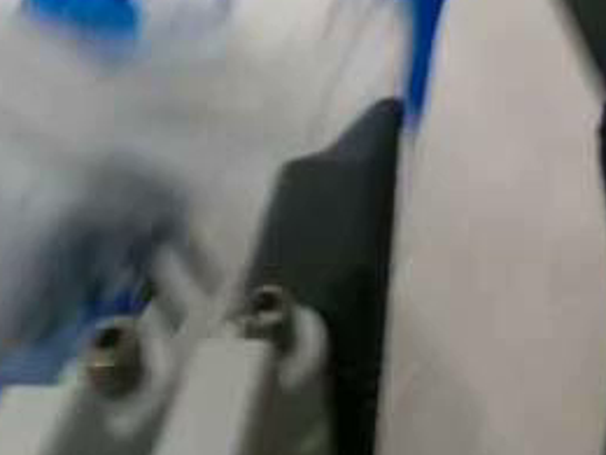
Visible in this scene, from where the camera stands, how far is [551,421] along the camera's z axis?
556mm

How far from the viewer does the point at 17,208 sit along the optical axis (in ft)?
1.055

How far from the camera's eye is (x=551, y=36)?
646 millimetres

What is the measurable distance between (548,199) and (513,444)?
0.161 meters

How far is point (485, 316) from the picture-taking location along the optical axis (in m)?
0.522

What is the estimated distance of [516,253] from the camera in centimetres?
55.8

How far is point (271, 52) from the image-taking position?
437 millimetres

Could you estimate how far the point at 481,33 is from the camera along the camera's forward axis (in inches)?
22.58

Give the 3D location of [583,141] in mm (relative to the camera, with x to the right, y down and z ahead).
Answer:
(254, -57, 653)

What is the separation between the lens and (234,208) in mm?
379

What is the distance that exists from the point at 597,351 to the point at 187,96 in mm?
409

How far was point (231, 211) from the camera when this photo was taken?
1.240 ft

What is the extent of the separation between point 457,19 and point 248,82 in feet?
0.769

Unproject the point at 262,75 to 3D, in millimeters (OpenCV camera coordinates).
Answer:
(-19, -57, 390)

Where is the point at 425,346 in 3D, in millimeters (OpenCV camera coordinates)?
(78, 56, 472)
